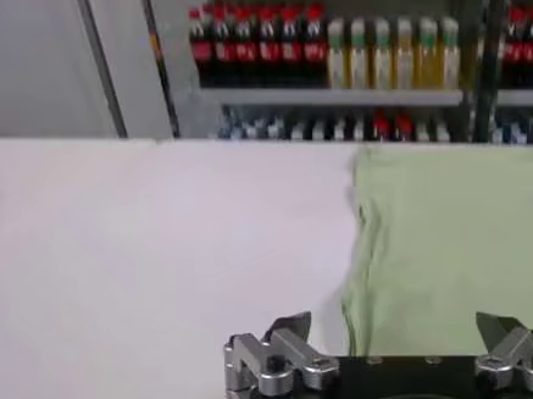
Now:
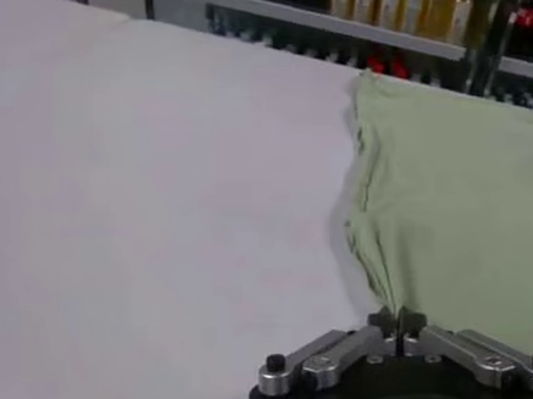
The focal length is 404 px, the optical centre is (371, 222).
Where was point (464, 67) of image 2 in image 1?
[464, 109]
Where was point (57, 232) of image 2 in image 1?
[107, 355]
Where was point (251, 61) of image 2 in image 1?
[258, 158]
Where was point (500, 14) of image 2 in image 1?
[488, 53]
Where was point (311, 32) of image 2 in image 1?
[317, 108]
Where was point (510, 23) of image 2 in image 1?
[499, 61]
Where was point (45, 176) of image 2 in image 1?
[95, 305]
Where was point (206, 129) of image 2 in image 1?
[224, 234]
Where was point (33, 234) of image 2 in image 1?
[88, 361]
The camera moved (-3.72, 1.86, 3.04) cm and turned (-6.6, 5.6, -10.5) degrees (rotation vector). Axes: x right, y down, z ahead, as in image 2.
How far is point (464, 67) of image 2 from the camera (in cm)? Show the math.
Same point in image 1: (464, 109)
Lens distortion: small
Corrected for the turn = (464, 109) rotated by (6.6, -5.6, 10.5) degrees = (450, 76)
Parallax in x = 450 - 464 = -14 px
Pixels from centre = 450 - 371 = 79 px
Depth = (focal length * move right - pixels from centre * move ahead) / parallax = (404 * (-3.72) - 79 * 3.04) / (-14) = (-1502.88 - 240.16) / (-14) = -1743.04 / (-14) = 124.5 cm
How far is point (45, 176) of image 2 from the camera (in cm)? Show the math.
Same point in image 1: (95, 305)
Lens distortion: small
Corrected for the turn = (95, 305) rotated by (6.6, -5.6, 10.5) degrees = (29, 204)
Parallax in y = 204 - 176 = 28 px
Pixels from centre = 204 - 222 = -18 px
Depth = (focal length * move down - pixels from centre * move ahead) / parallax = (404 * 1.86 - (-18) * 3.04) / 28 = (751.44 - (-54.72)) / 28 = 806.16 / 28 = 28.8 cm
